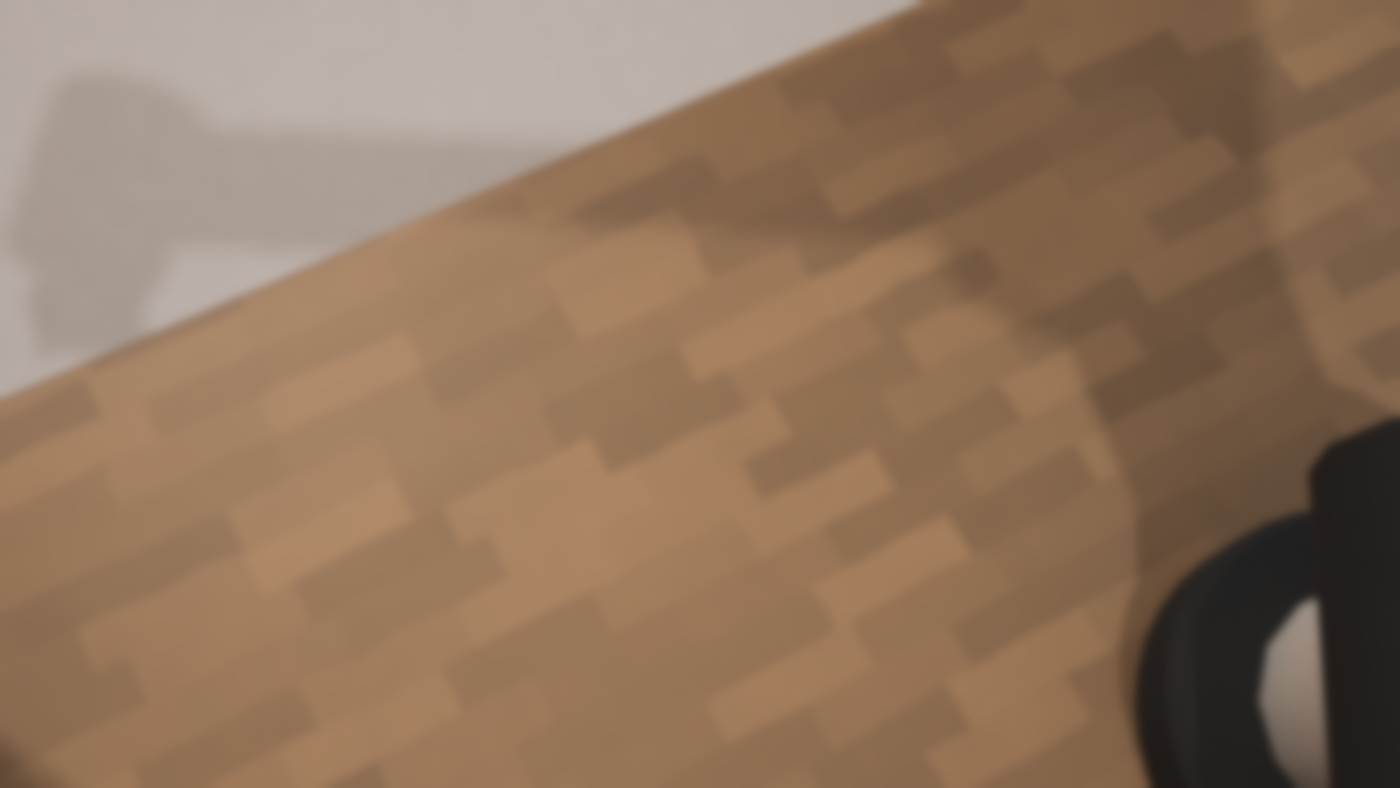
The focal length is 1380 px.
Prompt: Estimate the extra distance from the camera to point column 320, row 361 compared with point column 1349, row 700.
a) 7 cm
b) 13 cm
Response: b

Prompt: Relative to the camera, is point column 1337, row 476 nearer than point column 556, row 427?
a) Yes
b) No
Response: a

Prompt: So which is further, point column 26, row 674 or point column 1340, row 171?
a) point column 1340, row 171
b) point column 26, row 674
Response: a

Prompt: I'd like the distance from the camera to point column 581, row 543.
a) 26 cm
b) 45 cm
c) 15 cm
Response: b

Prompt: Distance, point column 1340, row 171 to point column 556, row 427?
a) 21 cm
b) 10 cm
c) 15 cm
d) 31 cm
Response: d

